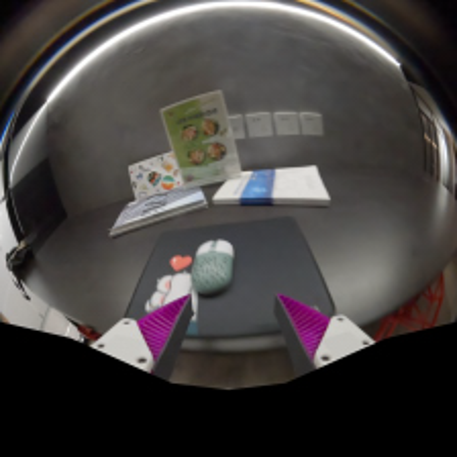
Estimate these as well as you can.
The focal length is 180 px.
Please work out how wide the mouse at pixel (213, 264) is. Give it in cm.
roughly 5.7cm
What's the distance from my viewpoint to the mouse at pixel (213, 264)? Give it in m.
roughly 0.252m
